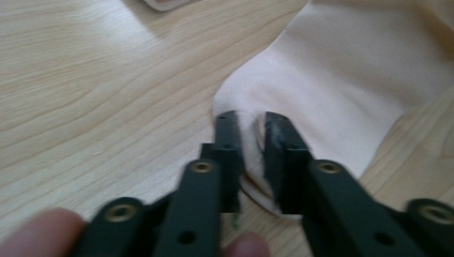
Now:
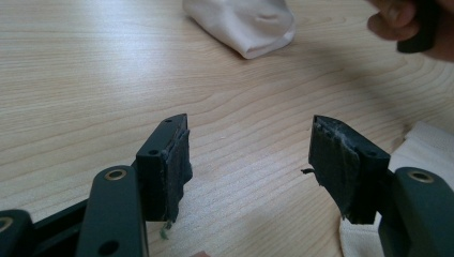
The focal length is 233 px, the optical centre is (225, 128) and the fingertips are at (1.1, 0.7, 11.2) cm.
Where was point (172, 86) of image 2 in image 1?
[35, 86]
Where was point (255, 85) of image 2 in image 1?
[162, 59]
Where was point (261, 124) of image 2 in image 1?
[160, 121]
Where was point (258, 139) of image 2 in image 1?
[151, 146]
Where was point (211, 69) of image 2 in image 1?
[100, 47]
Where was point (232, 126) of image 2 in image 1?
[115, 133]
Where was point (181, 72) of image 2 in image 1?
[52, 62]
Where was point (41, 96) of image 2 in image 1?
out of view
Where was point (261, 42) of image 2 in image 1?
out of view
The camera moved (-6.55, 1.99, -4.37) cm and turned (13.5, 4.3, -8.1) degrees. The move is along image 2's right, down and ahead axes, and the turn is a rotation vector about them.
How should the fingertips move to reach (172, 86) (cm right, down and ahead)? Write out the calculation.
In image 1: (35, 86)
Lens distortion: small
Without the rotation = (35, 86) rotated by (-13.5, -4.3, 8.1) degrees = (15, 112)
Shift in x = 15 - 172 = -157 px
Pixels from centre = 15 - 225 = -210 px
Depth = (focal length * move right - pixels from centre * move ahead) / shift = (233 * (-6.55) - (-210) * (-4.37)) / (-157) = (-1526.15 - 917.7) / (-157) = -2443.85 / (-157) = 15.6 cm
Right of the camera = (x - centre x) * depth / focal length = (172 - 225) * 15.6 / 233 = -3.5 cm
Down from the camera = (y - centre y) * depth / focal length = (86 - 128) * 15.6 / 233 = -2.8 cm
Offset = (right, down, depth) - fingertips = (-3.5, -2.8, 15.6) - (1.1, 0.7, 11.2) = (-4.6, -3.5, 4.4) cm
Between the fingers? no
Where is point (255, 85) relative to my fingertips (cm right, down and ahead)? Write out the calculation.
In image 1: (162, 59)
Lens distortion: small
Without the rotation = (162, 59) rotated by (-13.5, -4.3, 8.1) degrees = (152, 106)
Shift in x = 152 - 255 = -103 px
Pixels from centre = 152 - 225 = -73 px
Depth = (focal length * move right - pixels from centre * move ahead) / shift = (233 * (-6.55) - (-73) * (-4.37)) / (-103) = (-1526.15 - 319.01) / (-103) = -1845.16 / (-103) = 17.9 cm
Right of the camera = (x - centre x) * depth / focal length = (255 - 225) * 17.9 / 233 = 2.3 cm
Down from the camera = (y - centre y) * depth / focal length = (85 - 128) * 17.9 / 233 = -3.3 cm
Offset = (right, down, depth) - fingertips = (2.3, -3.3, 17.9) - (1.1, 0.7, 11.2) = (1.2, -4.0, 6.7) cm
Between the fingers? no
